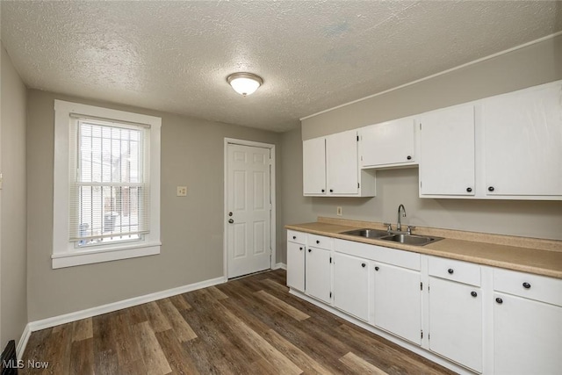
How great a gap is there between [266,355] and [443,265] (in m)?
1.56

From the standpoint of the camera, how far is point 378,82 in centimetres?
244

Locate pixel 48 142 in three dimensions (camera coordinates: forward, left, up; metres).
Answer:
(2.58, 2.36, 0.46)

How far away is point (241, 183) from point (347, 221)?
5.67ft

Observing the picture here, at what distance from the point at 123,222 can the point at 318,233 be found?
2.30 metres

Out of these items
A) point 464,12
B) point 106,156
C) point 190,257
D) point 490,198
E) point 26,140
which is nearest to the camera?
point 464,12

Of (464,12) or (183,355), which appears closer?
(464,12)

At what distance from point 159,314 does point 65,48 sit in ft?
8.53

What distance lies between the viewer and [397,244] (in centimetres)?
217

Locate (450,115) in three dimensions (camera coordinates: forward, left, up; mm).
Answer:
(2119, -1411, 601)

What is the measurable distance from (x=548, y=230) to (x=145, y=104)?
13.0 feet

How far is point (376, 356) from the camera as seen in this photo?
206 centimetres

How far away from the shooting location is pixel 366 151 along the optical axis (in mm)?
2746

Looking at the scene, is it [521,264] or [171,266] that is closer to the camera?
[521,264]

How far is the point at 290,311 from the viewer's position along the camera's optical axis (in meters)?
2.85

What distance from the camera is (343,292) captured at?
8.62 feet

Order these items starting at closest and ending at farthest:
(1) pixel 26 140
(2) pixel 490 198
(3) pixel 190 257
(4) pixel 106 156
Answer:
(2) pixel 490 198 < (1) pixel 26 140 < (4) pixel 106 156 < (3) pixel 190 257

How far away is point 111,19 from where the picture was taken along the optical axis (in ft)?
5.05

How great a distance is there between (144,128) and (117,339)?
2.30 m

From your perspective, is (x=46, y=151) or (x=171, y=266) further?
(x=171, y=266)

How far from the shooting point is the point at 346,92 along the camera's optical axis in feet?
8.85

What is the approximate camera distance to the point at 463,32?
170 centimetres

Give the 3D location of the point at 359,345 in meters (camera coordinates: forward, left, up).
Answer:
(2.20, -0.68, -1.37)
